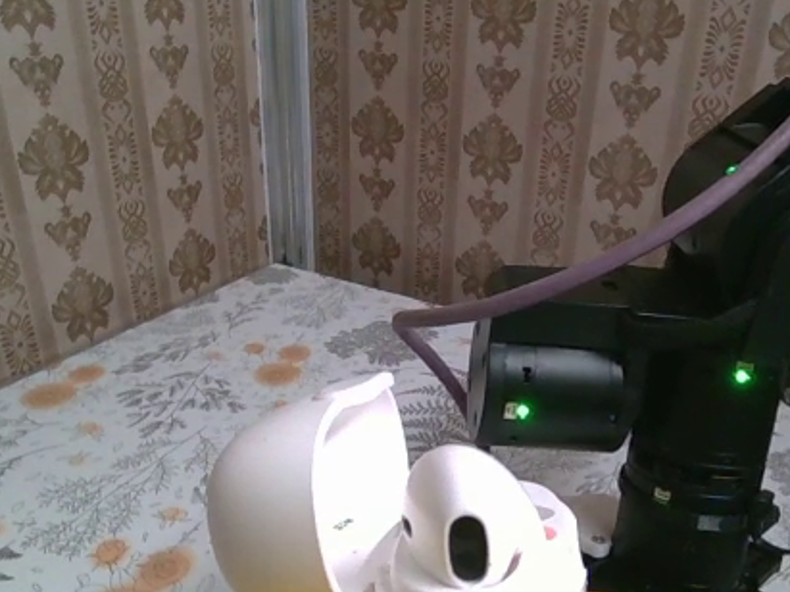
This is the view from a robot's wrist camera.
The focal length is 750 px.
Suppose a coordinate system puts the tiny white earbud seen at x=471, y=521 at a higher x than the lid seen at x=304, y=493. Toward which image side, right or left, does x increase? right
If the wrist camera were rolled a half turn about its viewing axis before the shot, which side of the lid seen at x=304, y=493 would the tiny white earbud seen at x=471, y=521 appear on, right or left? left
